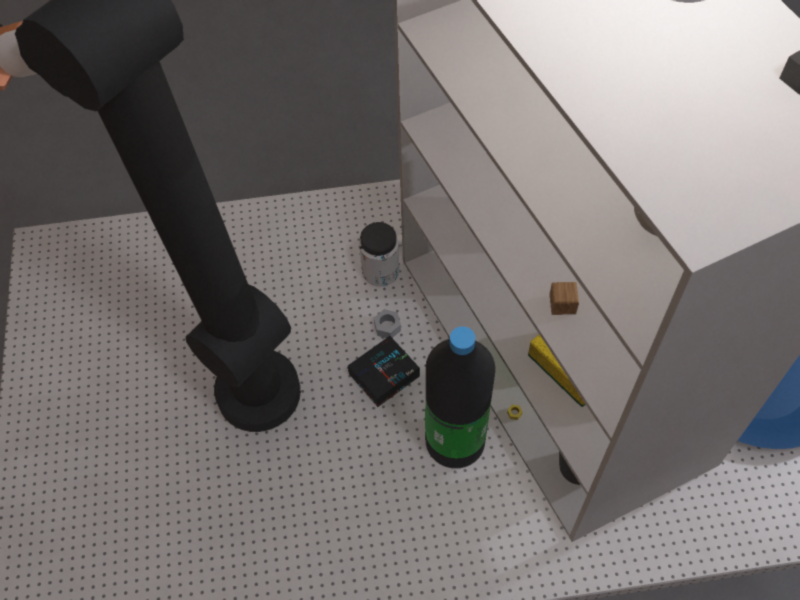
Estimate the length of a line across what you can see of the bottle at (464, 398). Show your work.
True size ≈ 8.3 cm
Opposite edges: (425, 392), (490, 402)
Size in the image = sqrt((490 - 425)^2 + (402 - 392)^2) = 66 px
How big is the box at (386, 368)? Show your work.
True size ≈ 8.5 cm
Opposite edges: (361, 387), (406, 354)
Size in the image = sqrt((406 - 361)^2 + (387 - 354)^2) = 56 px
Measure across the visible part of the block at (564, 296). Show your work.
True size ≈ 3.7 cm
Opposite edges: (564, 282), (564, 314)
Size in the image = 314 - 282 = 32 px
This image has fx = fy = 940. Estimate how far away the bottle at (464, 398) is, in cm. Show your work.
Distance from the camera = focal length * true size / size in the image = 940 * 8.3 / 66 = 118.2 cm
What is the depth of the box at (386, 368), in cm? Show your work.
Distance from the camera = focal length * true size / size in the image = 940 * 8.5 / 56 = 142.7 cm
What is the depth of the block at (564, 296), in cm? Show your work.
Distance from the camera = focal length * true size / size in the image = 940 * 3.7 / 32 = 108.7 cm
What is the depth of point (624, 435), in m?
0.994
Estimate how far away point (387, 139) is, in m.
2.745
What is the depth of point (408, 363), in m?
1.419
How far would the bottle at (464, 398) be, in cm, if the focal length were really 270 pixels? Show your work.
Distance from the camera = focal length * true size / size in the image = 270 * 8.3 / 66 = 34.0 cm
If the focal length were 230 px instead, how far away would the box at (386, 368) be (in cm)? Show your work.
Distance from the camera = focal length * true size / size in the image = 230 * 8.5 / 56 = 34.9 cm
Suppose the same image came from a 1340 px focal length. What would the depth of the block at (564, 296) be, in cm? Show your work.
Distance from the camera = focal length * true size / size in the image = 1340 * 3.7 / 32 = 154.9 cm
